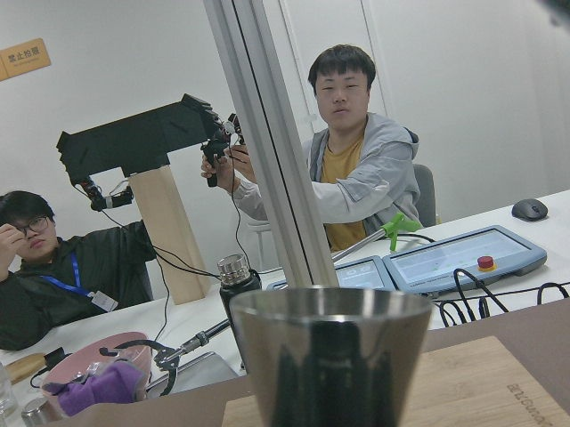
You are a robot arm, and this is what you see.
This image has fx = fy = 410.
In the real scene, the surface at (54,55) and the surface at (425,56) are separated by 202.0 cm, point to point.
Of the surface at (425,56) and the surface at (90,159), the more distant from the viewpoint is the surface at (425,56).
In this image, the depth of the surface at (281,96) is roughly 46.4 cm.
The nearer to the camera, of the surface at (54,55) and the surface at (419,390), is the surface at (419,390).
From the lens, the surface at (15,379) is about 101.3 cm away.
